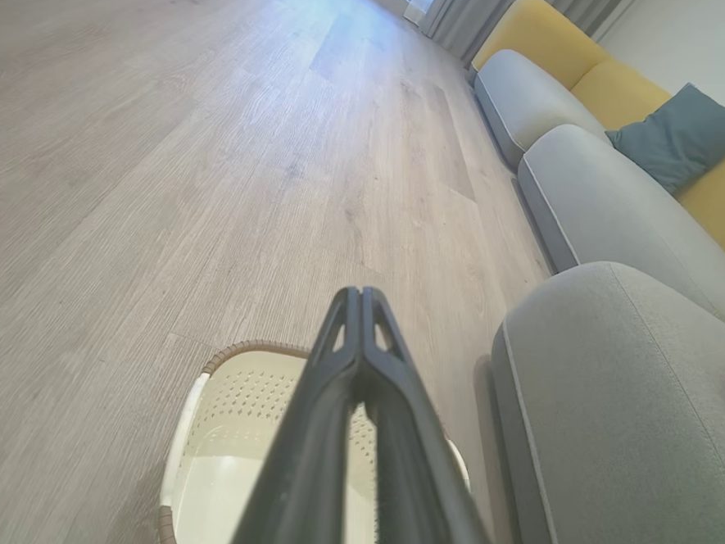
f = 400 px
the surface at (714, 374) observed depth: 48.5 centimetres
closer one (the surface at (540, 16), the surface at (720, 508)): the surface at (720, 508)
distance from camera to the surface at (178, 239): 66.1 centimetres
sensor-to-surface at (663, 0) distance: 262.0 centimetres
measured depth of the surface at (1, 88): 67.0 centimetres
direct distance the surface at (34, 91)–the surface at (1, 88): 4.9 centimetres
the surface at (34, 91) distance from lens: 70.3 centimetres
